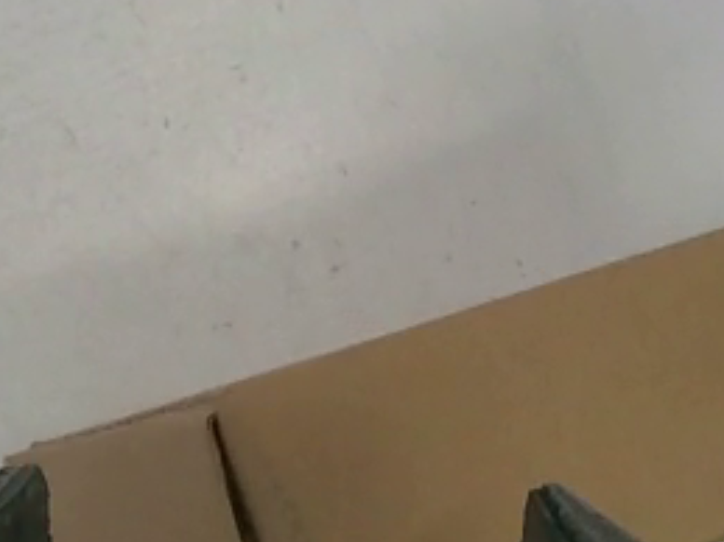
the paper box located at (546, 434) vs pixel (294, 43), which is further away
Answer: Pixel (294, 43)
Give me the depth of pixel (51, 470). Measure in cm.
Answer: 29.8 cm
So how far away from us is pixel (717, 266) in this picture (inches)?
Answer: 9.3 in
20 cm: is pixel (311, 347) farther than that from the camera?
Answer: Yes
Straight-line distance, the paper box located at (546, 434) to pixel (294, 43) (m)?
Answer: 0.271 m
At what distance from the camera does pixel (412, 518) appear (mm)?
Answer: 188 mm
